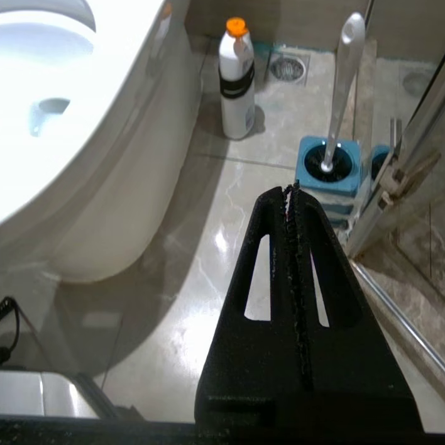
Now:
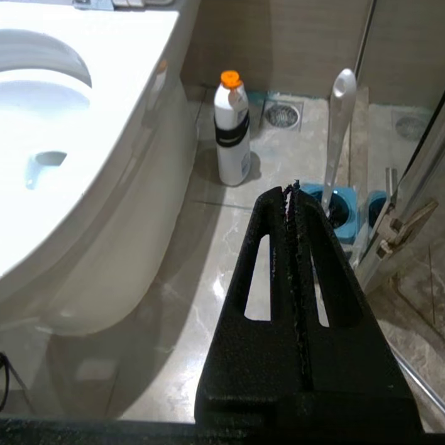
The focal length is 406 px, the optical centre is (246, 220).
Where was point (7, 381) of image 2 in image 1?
[17, 324]
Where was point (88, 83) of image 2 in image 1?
[92, 28]
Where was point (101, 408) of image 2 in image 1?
[107, 351]
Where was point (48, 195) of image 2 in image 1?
[54, 138]
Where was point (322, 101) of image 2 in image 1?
[328, 54]
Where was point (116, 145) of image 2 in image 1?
[121, 89]
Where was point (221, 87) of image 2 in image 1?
[226, 36]
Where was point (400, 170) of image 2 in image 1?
[404, 121]
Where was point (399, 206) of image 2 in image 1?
[401, 158]
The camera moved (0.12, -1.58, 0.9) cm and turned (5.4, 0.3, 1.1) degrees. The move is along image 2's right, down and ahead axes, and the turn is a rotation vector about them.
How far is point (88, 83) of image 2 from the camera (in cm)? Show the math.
Same point in image 1: (92, 28)
Lens distortion: small
Corrected for the turn = (92, 28) rotated by (-5.4, -0.3, -1.1) degrees = (92, 75)
Disparity in y = 75 − 83 = -8 px, too small to triangulate
Depth ≈ 56.5 cm
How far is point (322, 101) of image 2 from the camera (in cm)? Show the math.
Same point in image 1: (328, 54)
Lens distortion: small
Corrected for the turn = (328, 54) rotated by (-5.4, -0.3, -1.1) degrees = (320, 96)
Disparity in y = 96 − 101 = -5 px, too small to triangulate
Depth ≈ 102.8 cm
